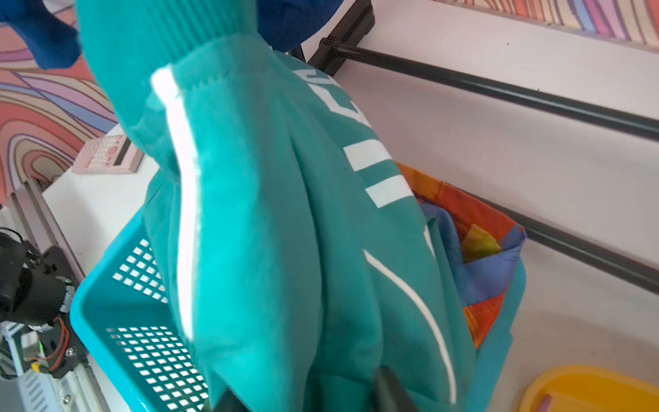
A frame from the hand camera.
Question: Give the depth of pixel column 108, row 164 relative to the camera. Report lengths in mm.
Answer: ~529 millimeters

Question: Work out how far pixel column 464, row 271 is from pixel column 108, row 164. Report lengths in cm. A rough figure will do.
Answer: ~59 centimeters

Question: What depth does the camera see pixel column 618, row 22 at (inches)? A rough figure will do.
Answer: ~18 inches

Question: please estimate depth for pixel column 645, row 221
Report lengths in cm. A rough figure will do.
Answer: ~33 centimeters

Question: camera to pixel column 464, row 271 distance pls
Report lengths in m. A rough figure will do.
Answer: ~0.22 meters

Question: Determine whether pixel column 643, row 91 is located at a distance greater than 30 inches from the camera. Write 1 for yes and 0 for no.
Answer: 0

